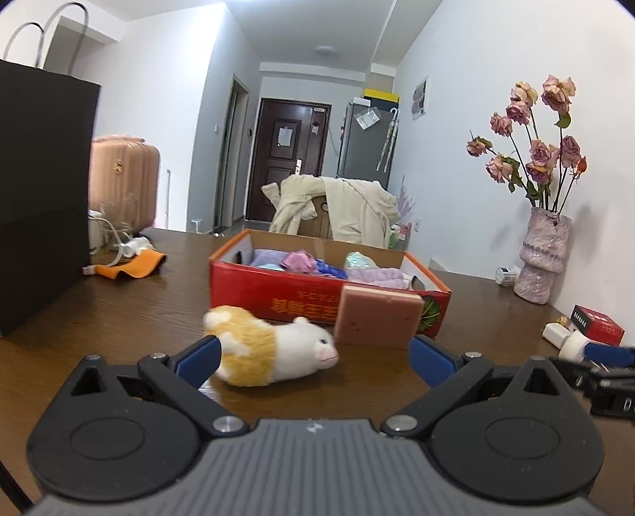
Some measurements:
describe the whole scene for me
A gripper with blue pads faces a dark wooden table holding an orange-and-white plush animal, a pink block and an open red box with cloth items in it. A pink vase of flowers stands on the right, and a black bag and a pink case are on the left. Behind the table are a chair with a cream garment over it, a fridge and a dark door.

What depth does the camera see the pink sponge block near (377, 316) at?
346 mm

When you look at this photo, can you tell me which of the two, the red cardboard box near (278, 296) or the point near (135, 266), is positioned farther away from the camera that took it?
the point near (135, 266)

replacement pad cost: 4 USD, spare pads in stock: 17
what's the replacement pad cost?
The replacement pad costs 4 USD.

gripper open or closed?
The gripper is open.

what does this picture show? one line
A gripper's view of a wooden table with a plush animal, an open red box of cloth items and a vase of flowers in a white-walled room.

